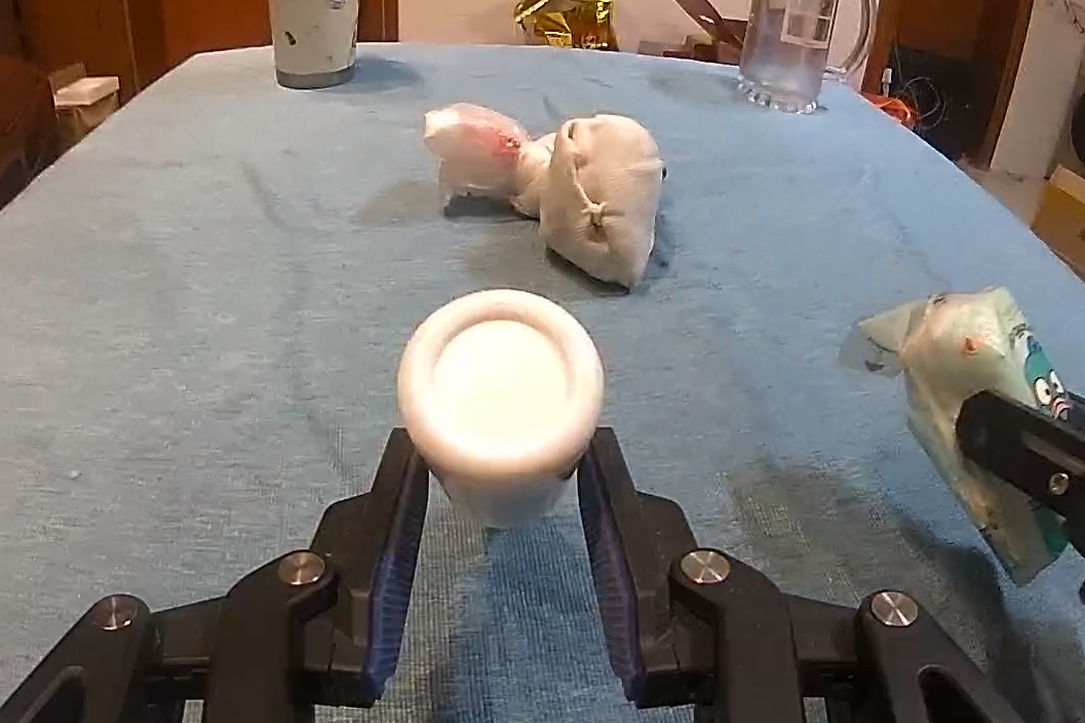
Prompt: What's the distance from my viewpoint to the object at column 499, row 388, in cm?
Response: The distance from the camera to the object at column 499, row 388 is 8.9 centimetres.

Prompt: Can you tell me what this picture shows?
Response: A black gripper is at a white, round-topped container over a blue cloth-covered table, with a tied beige bundle, a greenish plastic package, a clear mug and a light-coloured cup around it.

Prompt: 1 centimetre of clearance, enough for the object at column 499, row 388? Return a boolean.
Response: false

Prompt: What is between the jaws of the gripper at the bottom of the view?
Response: A white container with a round top.

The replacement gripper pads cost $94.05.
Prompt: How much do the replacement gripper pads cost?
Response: The replacement gripper pads cost $94.05.

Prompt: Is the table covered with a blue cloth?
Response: Yes, it is.

